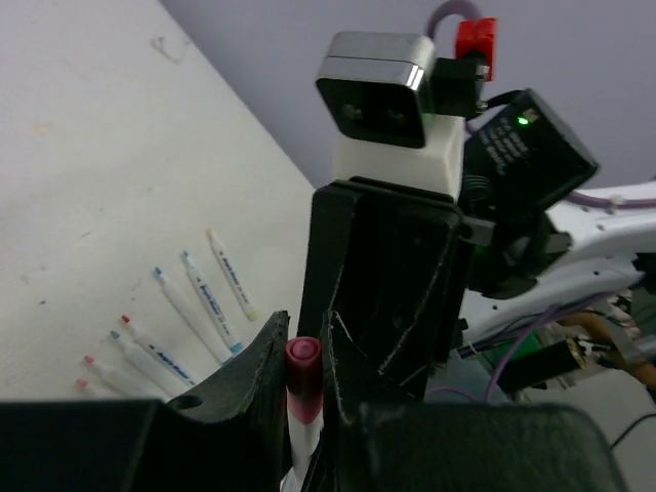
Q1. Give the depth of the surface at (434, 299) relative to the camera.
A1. 0.159m.

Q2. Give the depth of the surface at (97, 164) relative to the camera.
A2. 0.376m.

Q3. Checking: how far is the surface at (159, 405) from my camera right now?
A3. 0.036m.

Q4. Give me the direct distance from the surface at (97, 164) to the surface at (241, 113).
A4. 0.300m.

